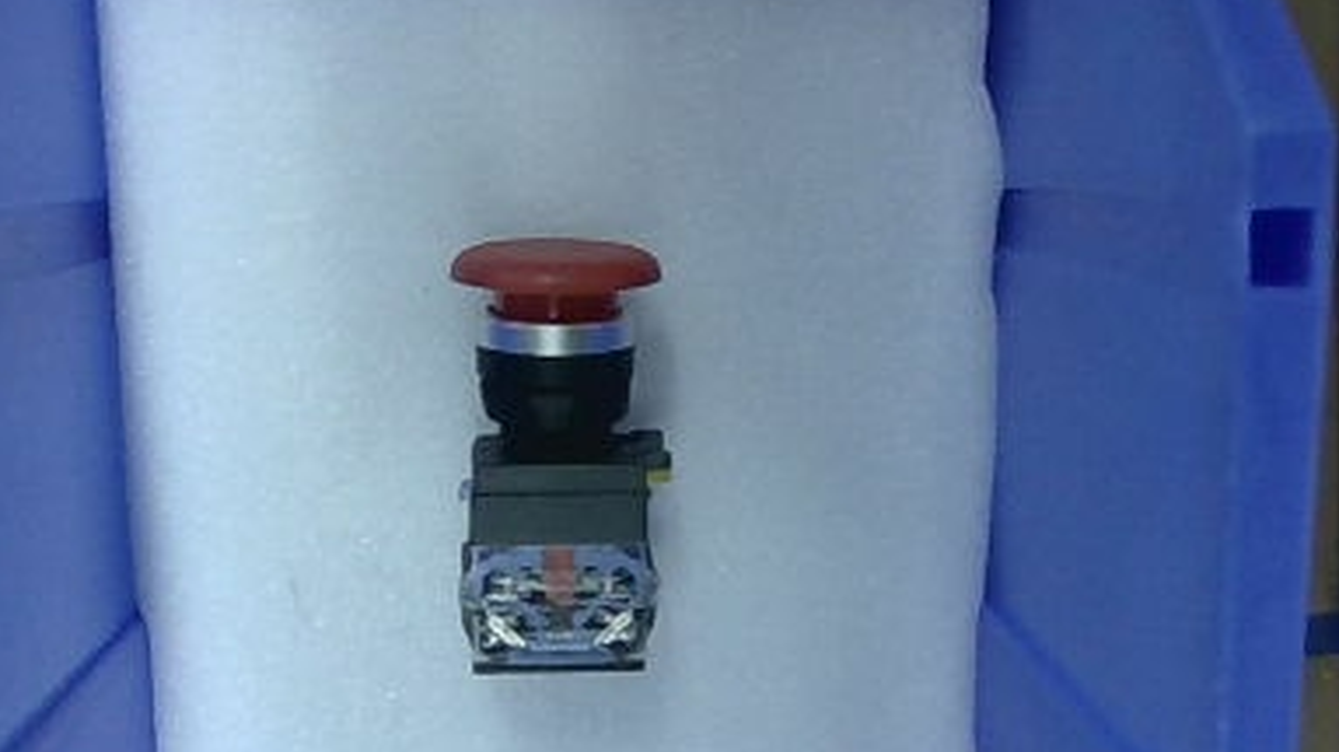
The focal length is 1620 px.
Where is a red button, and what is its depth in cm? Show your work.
Pixel: (540, 278)
Opposite edges: (459, 281), (655, 281)
Apparent size = 655 - 459 = 196 px
Physical size ≈ 3.5 cm
Distance from the camera = focal length · physical size / apparent size = 1620 · 3.5 / 196 = 28.9 cm
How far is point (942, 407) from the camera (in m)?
0.328
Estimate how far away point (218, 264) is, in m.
0.322
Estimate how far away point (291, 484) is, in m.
0.329
